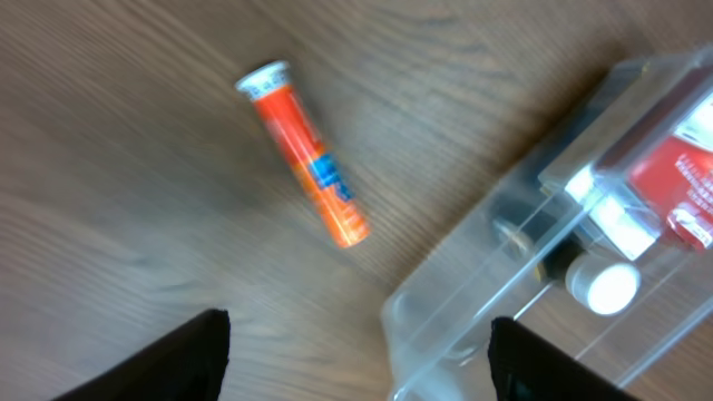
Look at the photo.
1. sideways offset the orange tube at column 265, row 85 vs gripper
(Unit: cm)
Left 6.0 cm.
2. How far does the TCP still need to travel forward to reach the level of the orange tube at column 265, row 85 (cm)?
17.5 cm.
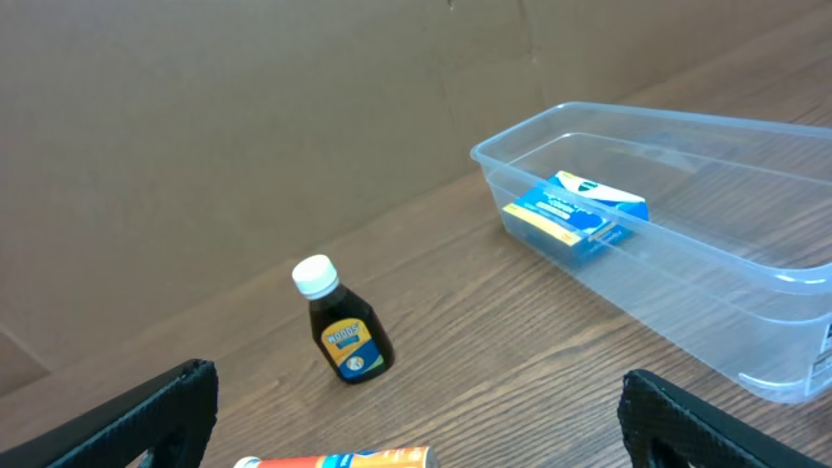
3. sideways offset the bottle at column 351, row 338 vs gripper
(Unit: cm)
Left 5.1 cm.
4. How far does the TCP still need to travel forward to reach the level of the bottle at column 351, row 338 (cm)?
18.7 cm.
